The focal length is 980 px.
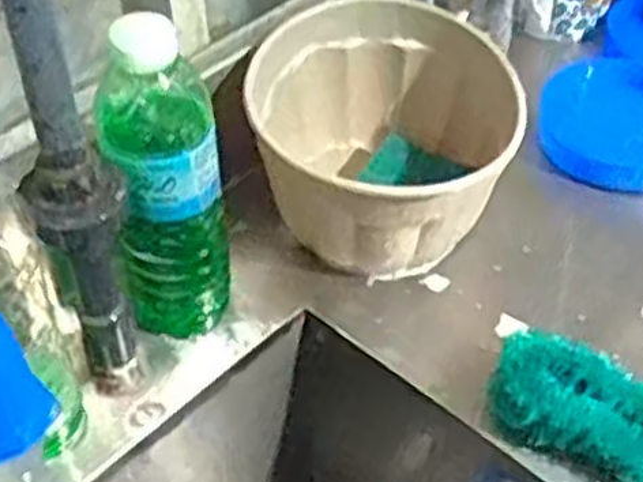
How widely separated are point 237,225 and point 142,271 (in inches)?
4.56

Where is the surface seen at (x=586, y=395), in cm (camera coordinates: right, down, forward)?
(14.6, 8.5, 53.1)

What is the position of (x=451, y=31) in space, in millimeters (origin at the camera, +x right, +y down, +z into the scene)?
(87, -139, 648)

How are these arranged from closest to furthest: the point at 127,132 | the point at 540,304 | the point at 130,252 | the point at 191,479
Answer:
1. the point at 127,132
2. the point at 130,252
3. the point at 540,304
4. the point at 191,479

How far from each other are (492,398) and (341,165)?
22.5 cm

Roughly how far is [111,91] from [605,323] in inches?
13.19

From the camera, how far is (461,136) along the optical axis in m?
0.703

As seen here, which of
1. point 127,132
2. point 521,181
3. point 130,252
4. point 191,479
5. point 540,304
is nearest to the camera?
point 127,132

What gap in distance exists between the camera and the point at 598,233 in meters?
0.657

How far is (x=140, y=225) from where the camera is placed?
0.531 m

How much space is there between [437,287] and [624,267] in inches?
4.92

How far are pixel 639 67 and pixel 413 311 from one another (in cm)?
28.2

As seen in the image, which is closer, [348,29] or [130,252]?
[130,252]

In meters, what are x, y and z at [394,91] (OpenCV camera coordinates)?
(0.052, -0.106, 0.692)

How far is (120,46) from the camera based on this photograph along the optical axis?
1.524 feet

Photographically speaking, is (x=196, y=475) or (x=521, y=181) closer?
(x=521, y=181)

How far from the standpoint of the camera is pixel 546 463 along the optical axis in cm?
53.9

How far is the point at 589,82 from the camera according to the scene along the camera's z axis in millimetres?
706

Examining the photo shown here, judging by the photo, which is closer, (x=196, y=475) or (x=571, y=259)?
(x=571, y=259)

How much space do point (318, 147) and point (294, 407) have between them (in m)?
0.260

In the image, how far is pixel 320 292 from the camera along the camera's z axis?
62.4 cm

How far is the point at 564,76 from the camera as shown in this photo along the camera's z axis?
0.706 m

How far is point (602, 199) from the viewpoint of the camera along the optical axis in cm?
67.6
